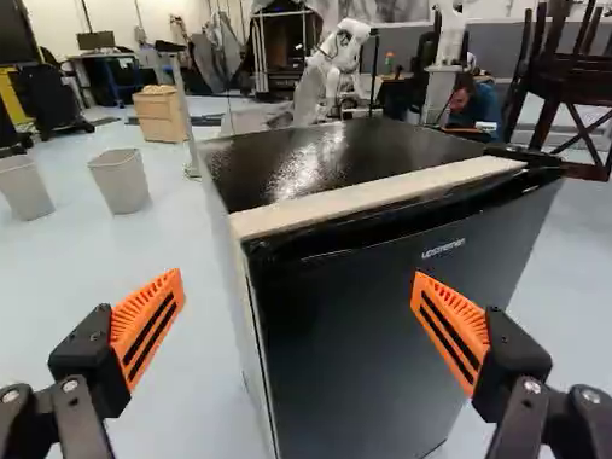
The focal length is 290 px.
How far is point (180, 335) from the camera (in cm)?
111.3
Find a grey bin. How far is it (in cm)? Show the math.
Location: (22, 186)
Edge pixels: (5, 157), (36, 217)
Size in the image = √((36 - 5)² + (217 - 157)²) = 68 px
True size ≈ 44.3 cm
Depth = focal length · true size / size in the image = 290 · 44.3 / 68 = 188.9 cm
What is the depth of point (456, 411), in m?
0.705
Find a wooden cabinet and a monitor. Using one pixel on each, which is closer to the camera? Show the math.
Wooden cabinet: pixel (159, 114), depth ≈ 323.5 cm
Monitor: pixel (94, 39), depth ≈ 516.6 cm
Compare the depths: 323.5 < 516.6
Closer to the camera: wooden cabinet
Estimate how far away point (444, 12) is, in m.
1.480
